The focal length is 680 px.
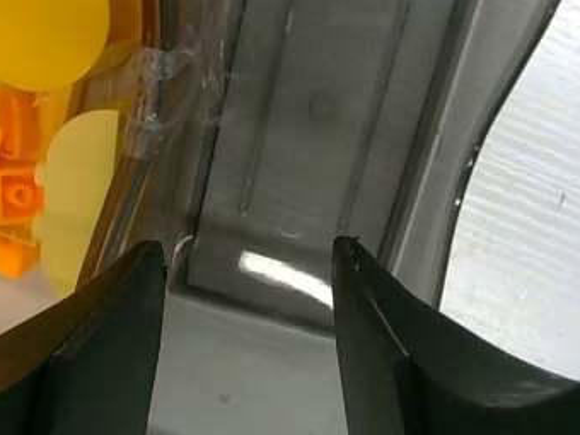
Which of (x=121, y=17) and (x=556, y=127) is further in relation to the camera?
(x=556, y=127)

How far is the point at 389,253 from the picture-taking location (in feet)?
0.70

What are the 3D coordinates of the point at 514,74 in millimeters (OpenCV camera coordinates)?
(47, -30, 140)

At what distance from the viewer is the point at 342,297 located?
13.9 cm

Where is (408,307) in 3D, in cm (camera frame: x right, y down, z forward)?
(1.8, 1.3, 10.2)

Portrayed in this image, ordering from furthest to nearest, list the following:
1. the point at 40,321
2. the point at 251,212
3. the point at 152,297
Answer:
the point at 251,212 > the point at 152,297 > the point at 40,321

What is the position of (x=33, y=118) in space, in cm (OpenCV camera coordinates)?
(-7.5, -2.9, 19.2)

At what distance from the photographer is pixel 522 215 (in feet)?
0.67

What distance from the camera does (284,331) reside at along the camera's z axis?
0.750 feet

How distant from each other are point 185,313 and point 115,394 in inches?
4.87

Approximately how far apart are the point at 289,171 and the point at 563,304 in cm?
9.5

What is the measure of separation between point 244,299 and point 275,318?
1.2cm

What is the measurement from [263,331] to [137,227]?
0.239 ft

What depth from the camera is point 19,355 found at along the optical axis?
0.09 m

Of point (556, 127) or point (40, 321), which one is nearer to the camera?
point (40, 321)

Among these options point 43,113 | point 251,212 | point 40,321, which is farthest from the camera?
point 251,212

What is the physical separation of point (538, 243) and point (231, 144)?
0.10 m

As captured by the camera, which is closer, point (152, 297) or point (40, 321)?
point (40, 321)

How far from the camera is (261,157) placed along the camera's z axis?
8.22 inches

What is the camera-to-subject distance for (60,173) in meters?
0.18

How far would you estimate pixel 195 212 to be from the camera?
8.55 inches

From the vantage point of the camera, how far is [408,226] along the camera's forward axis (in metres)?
0.21

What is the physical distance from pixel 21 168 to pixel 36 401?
0.441 ft
